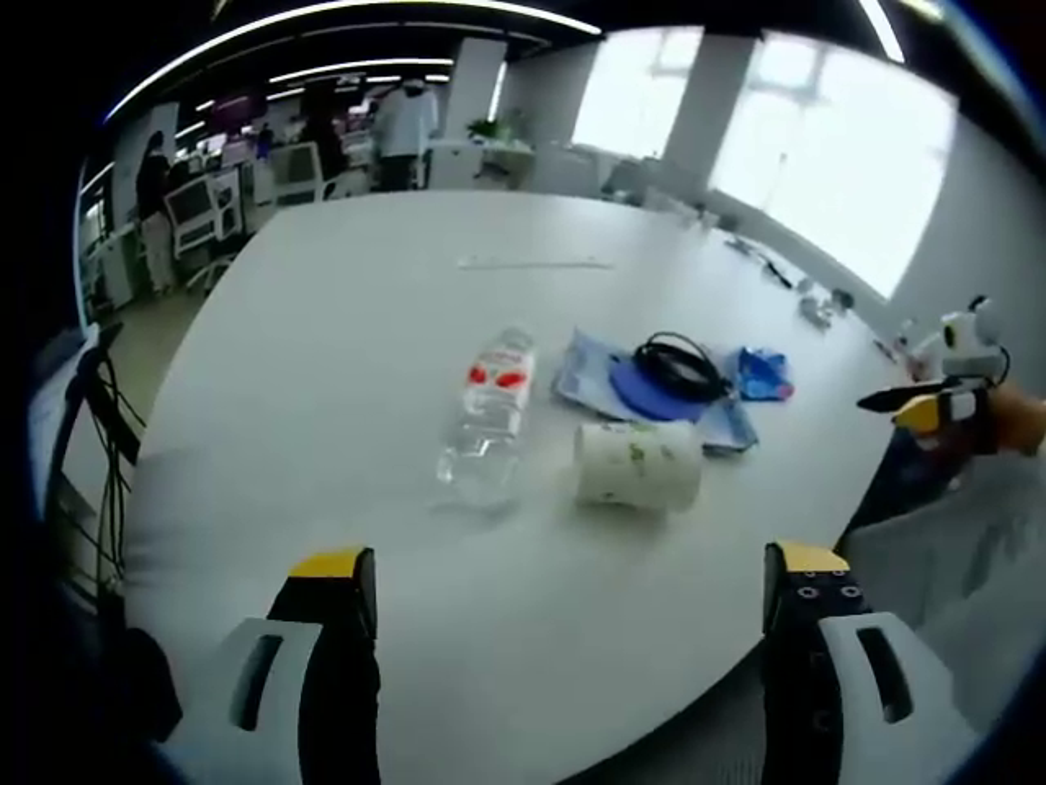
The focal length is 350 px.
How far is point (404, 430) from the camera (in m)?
0.263
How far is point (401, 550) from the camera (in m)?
0.196
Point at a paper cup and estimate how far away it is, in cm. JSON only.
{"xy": [638, 465], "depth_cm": 21.8}
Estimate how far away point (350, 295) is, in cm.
38.6
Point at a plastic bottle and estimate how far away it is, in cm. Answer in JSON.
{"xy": [478, 465], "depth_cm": 21.7}
